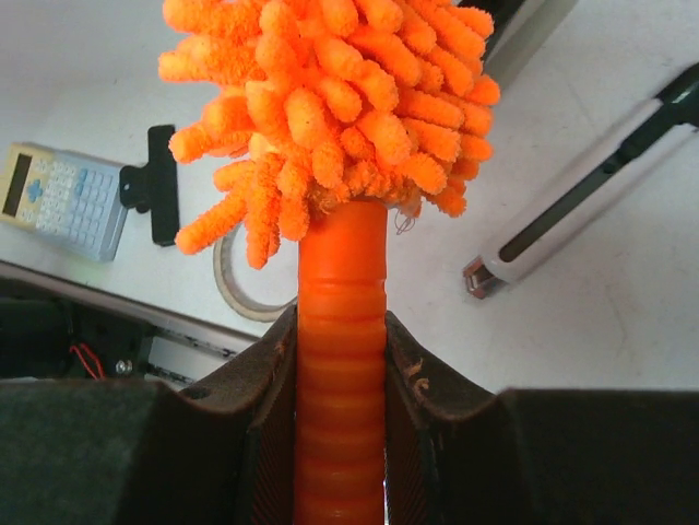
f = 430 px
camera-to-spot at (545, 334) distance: 24 centimetres.
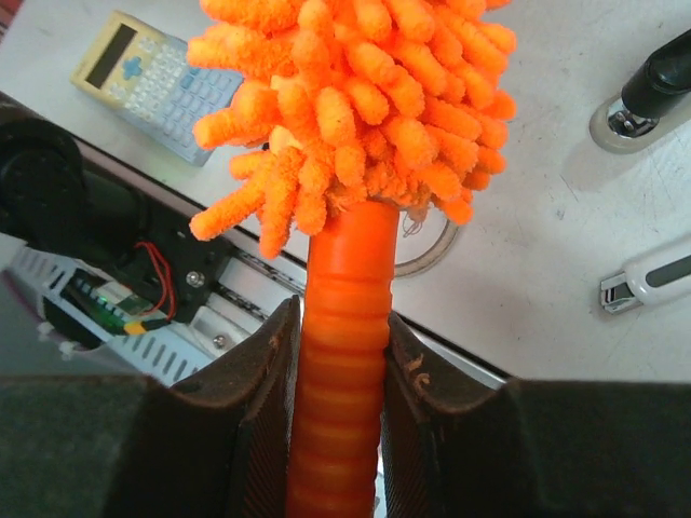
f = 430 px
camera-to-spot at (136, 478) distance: 4 centimetres.
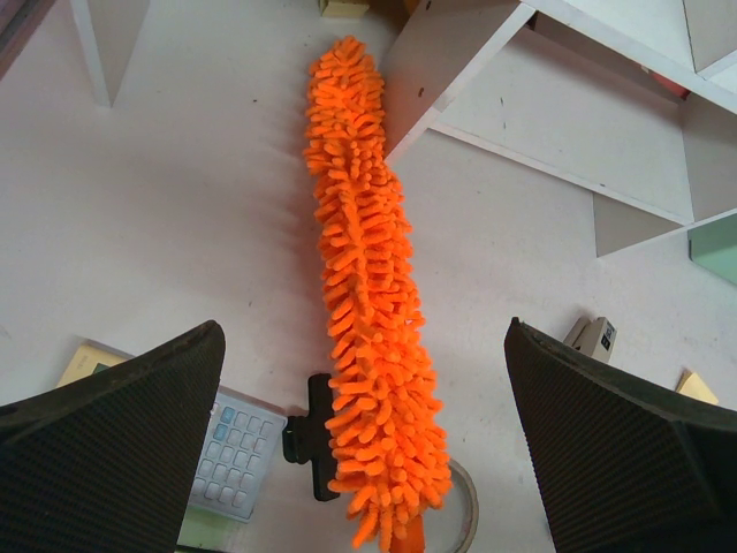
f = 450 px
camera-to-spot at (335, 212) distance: 36 centimetres.
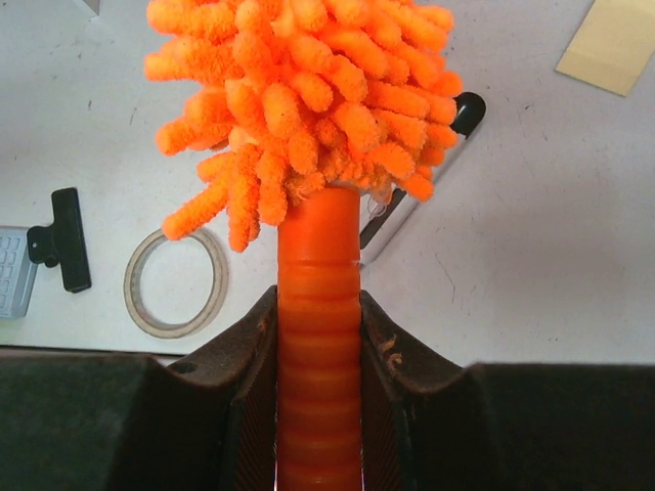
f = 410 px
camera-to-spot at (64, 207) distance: 37 centimetres.
